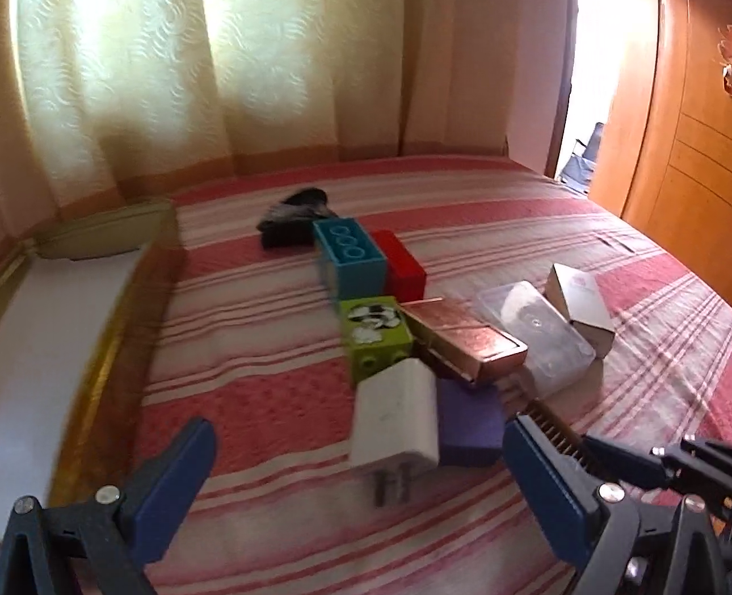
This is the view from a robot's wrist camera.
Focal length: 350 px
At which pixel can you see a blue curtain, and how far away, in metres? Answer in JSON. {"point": null, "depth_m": null}
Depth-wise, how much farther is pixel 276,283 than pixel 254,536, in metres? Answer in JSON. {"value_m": 0.140}
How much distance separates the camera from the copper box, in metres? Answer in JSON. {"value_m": 0.172}
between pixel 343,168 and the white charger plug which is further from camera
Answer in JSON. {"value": "pixel 343,168"}
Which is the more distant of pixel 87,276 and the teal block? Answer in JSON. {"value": "pixel 87,276"}
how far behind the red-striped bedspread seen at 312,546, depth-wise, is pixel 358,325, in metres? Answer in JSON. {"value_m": 0.064}
